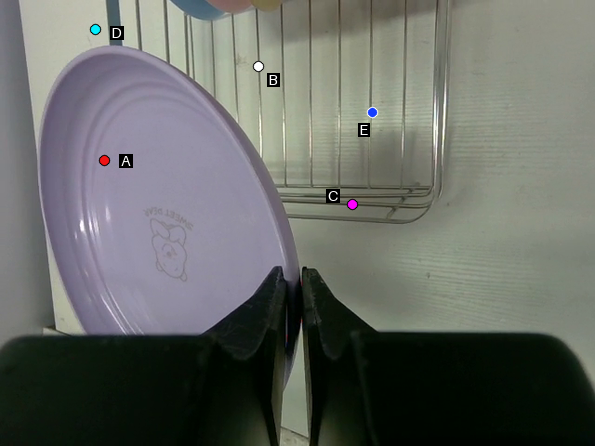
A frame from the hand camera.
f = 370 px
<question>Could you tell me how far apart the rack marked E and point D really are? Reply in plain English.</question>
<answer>It's about 45.1 cm.</answer>
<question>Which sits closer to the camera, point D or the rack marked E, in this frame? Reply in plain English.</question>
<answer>Should be the rack marked E.</answer>
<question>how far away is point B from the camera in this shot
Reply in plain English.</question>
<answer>That's 39.3 cm.</answer>
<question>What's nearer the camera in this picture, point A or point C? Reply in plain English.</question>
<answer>That would be point A.</answer>
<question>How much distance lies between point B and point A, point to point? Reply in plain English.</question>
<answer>Straight line: 23.8 cm.</answer>
